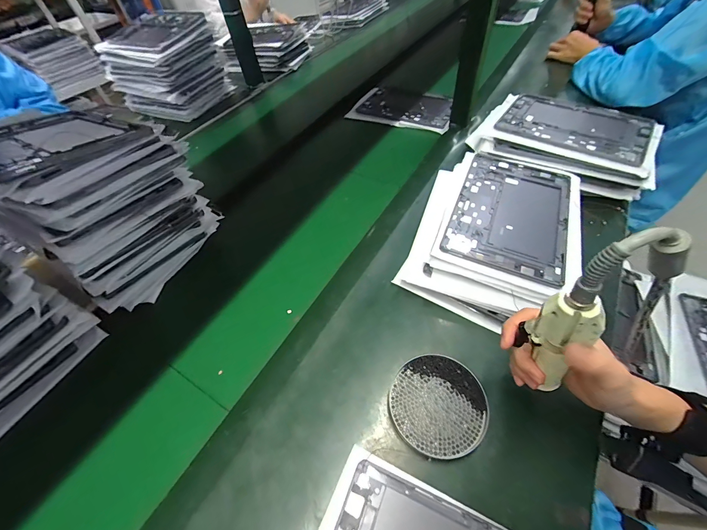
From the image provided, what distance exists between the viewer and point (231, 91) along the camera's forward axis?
3.132 ft

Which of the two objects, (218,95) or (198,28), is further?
(218,95)

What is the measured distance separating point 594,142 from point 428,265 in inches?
15.89

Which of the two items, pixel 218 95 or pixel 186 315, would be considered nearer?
pixel 186 315

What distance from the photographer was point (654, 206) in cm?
93.3

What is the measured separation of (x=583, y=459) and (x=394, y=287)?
299 mm

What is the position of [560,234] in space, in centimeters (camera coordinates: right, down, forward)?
(31.0, -4.5, 45.8)

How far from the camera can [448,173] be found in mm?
583

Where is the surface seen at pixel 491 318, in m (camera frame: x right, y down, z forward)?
(0.195, 0.076, 0.433)

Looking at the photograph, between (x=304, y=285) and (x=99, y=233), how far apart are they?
1.010ft

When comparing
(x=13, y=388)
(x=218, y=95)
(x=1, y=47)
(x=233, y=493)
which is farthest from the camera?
(x=1, y=47)

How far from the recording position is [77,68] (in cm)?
159.9

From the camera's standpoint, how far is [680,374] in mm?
535

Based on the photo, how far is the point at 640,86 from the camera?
67.0 cm

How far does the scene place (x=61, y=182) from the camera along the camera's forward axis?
34.4cm

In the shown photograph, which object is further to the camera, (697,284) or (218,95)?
(218,95)

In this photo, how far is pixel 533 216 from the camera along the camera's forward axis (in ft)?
1.57

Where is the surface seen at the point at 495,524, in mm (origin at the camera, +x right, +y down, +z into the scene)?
(142, 260, 307)

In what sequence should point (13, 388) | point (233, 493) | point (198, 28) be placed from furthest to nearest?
point (198, 28), point (13, 388), point (233, 493)

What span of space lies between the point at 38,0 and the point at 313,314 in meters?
2.34

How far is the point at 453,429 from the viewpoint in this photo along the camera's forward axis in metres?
0.36

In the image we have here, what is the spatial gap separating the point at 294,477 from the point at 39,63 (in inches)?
87.53

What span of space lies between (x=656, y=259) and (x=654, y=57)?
727 mm
